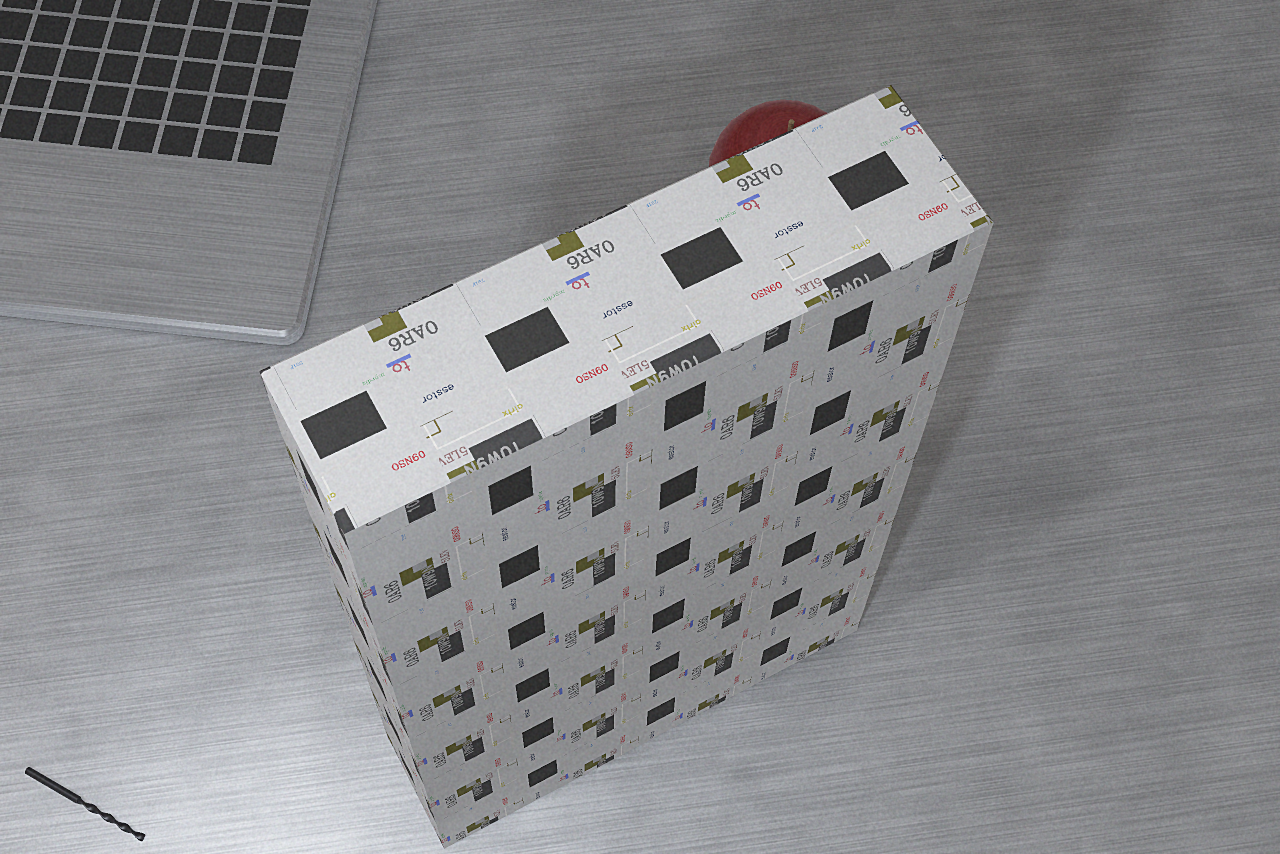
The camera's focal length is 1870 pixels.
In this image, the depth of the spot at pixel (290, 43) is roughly 91.0 cm.
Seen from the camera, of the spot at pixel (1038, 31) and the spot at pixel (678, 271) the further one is the spot at pixel (1038, 31).
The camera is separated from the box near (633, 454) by 51.6 cm.
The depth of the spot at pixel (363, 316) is 85.7 cm.
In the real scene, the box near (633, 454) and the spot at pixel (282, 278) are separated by 37.9 cm, point to point.
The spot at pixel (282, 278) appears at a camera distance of 85.1 cm.
